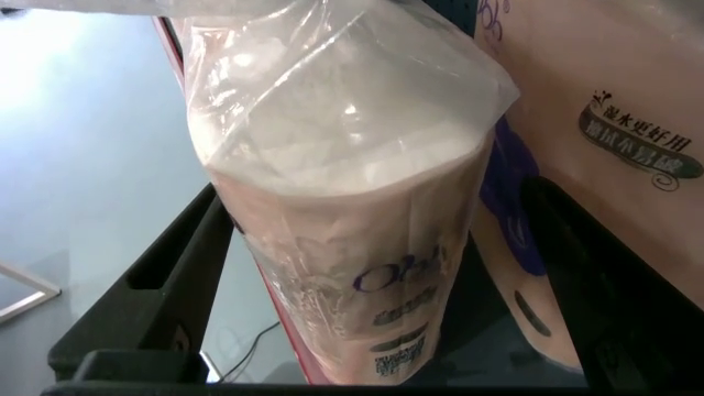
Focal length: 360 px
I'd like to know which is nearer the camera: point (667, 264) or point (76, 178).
point (667, 264)

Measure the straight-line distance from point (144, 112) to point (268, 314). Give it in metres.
1.28 m

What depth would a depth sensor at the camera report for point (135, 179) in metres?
1.59 m

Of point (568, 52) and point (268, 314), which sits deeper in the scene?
point (268, 314)

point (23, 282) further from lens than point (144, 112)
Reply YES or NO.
NO

